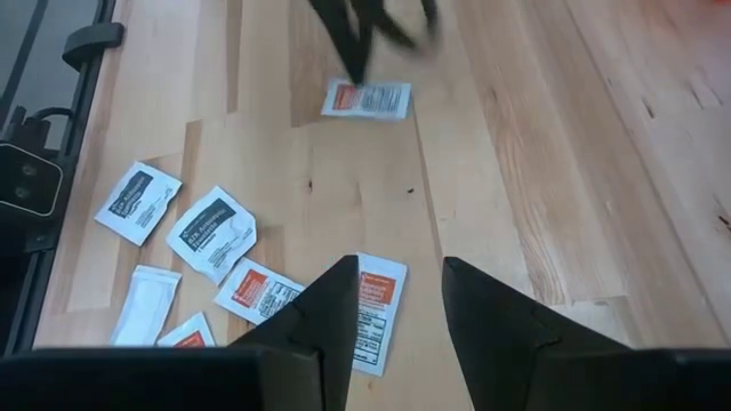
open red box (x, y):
not visible
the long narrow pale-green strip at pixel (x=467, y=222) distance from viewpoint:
not visible
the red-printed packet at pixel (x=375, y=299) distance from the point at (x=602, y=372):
0.17m
